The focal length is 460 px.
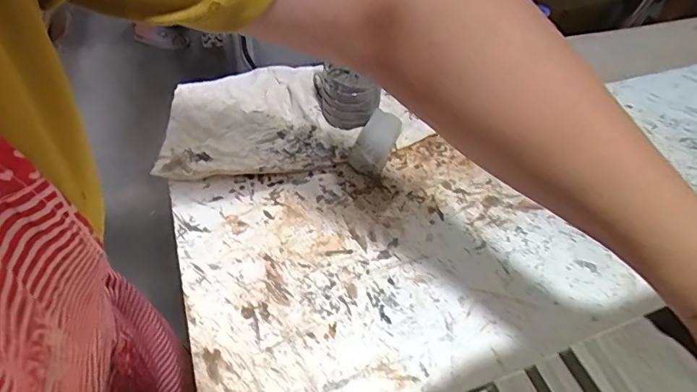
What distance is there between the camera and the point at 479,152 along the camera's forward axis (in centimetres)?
23.6

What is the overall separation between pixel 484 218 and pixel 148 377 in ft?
1.198

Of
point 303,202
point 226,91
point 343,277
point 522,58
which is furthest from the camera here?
point 226,91

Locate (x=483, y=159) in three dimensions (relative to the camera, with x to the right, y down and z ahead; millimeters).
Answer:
(71, -19, 242)

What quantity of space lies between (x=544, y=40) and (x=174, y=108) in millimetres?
426

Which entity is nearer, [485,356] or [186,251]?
[485,356]

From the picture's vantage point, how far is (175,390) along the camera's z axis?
0.486 m

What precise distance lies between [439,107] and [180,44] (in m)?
2.552

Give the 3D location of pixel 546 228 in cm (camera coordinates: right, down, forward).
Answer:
(19.0, 3.1, 43.9)

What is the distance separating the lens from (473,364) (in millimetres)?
347

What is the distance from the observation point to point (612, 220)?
0.711 ft

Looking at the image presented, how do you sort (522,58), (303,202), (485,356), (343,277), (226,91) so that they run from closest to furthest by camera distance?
(522,58)
(485,356)
(343,277)
(303,202)
(226,91)

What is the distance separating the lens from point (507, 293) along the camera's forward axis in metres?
0.389

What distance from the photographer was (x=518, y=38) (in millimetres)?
195

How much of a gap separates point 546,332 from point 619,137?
0.675 feet

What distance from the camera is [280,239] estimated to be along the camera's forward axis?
41.4cm

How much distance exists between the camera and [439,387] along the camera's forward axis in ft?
1.095

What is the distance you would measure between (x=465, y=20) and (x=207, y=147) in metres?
0.347

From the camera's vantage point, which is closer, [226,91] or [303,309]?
[303,309]

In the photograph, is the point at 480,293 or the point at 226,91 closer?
the point at 480,293

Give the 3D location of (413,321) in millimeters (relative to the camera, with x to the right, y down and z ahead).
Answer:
(52, 101, 368)

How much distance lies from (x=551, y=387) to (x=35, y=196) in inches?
9.62

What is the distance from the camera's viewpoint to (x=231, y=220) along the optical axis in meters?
0.423
